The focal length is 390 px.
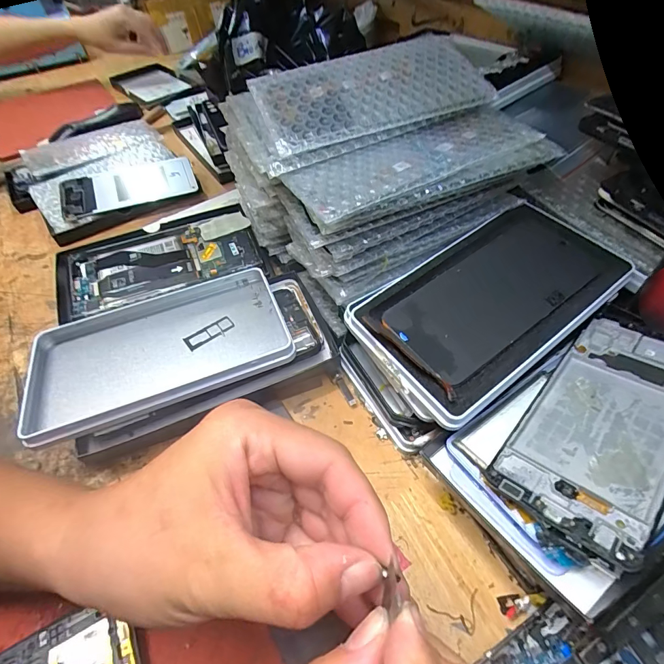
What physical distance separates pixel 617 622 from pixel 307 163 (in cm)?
32.0

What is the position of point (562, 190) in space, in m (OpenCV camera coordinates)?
(0.186, -0.114, 0.317)

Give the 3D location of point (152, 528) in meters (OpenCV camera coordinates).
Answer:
(-0.065, 0.071, 0.143)

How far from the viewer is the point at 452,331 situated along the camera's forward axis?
257 mm

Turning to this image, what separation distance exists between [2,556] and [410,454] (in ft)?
0.728

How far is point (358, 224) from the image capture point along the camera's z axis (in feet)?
0.866

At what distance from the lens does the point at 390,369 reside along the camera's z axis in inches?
9.80

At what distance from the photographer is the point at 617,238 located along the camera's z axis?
11.31 inches

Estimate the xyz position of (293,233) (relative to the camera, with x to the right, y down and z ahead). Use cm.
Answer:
(-3.2, -8.2, 32.8)

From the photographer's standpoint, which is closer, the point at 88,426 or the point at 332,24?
the point at 88,426

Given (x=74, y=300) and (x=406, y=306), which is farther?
(x=74, y=300)

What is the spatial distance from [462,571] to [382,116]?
300 millimetres

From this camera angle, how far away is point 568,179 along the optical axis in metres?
0.321

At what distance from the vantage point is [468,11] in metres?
0.380

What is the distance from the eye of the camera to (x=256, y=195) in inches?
13.14

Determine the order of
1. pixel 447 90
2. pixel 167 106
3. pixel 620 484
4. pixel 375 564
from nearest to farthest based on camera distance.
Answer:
1. pixel 375 564
2. pixel 620 484
3. pixel 447 90
4. pixel 167 106

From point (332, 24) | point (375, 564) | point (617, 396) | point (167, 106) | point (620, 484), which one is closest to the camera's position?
point (375, 564)

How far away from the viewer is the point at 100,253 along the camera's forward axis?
0.358m

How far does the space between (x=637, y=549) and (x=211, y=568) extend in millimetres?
182

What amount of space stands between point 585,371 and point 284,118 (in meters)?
0.260

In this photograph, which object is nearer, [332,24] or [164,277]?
[164,277]

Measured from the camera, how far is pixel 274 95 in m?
0.285

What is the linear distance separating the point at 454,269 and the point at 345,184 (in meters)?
0.098
